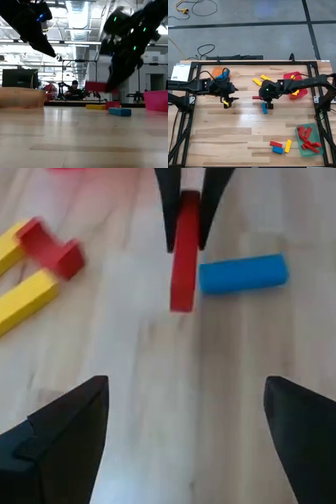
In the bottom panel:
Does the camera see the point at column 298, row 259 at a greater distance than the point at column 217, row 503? Yes.
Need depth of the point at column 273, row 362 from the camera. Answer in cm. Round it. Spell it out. Twenty-eight centimetres.
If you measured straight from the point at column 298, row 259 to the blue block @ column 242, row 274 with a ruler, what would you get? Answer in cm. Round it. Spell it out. Six centimetres.
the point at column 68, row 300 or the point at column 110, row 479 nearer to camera The point at column 110, row 479.
